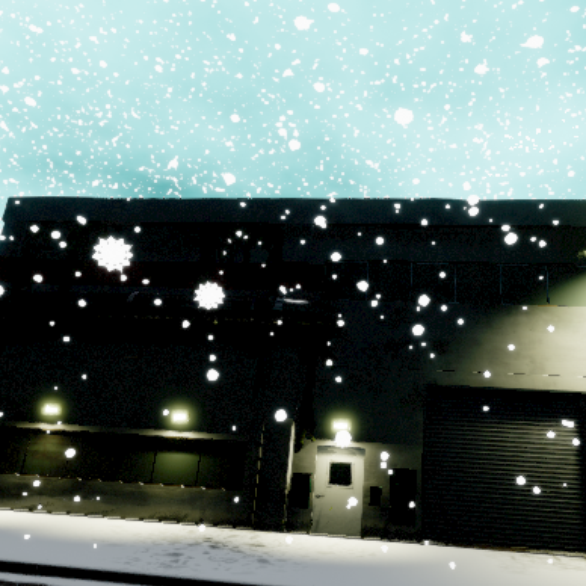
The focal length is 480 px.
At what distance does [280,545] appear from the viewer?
11.6 m

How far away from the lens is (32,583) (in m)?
8.77

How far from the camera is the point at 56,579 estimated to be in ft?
29.5

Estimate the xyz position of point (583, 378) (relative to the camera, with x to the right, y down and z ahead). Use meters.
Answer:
(8.97, 2.62, 13.73)

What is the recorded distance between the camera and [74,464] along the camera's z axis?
1673 cm

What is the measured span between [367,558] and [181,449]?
7593 millimetres

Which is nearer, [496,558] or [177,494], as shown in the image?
[496,558]

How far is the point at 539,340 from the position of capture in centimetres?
1439

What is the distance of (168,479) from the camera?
15.9 meters

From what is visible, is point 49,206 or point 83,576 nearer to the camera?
point 83,576

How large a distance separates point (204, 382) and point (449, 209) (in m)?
10.2

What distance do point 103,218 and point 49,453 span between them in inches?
332

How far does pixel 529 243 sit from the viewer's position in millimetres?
15455

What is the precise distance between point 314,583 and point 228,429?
7.82 metres

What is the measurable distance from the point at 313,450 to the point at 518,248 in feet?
31.1

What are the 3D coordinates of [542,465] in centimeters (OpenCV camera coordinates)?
(754, 520, 1352)

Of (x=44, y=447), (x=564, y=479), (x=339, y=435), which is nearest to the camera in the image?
(x=339, y=435)

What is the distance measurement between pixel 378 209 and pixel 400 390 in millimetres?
6346

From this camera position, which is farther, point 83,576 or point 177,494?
point 177,494

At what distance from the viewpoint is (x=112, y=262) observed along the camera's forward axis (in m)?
2.44

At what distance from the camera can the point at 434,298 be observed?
15742 millimetres

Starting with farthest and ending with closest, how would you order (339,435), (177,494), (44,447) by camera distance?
(44,447) → (177,494) → (339,435)

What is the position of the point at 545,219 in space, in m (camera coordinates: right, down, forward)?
(8.55, -2.47, 15.33)
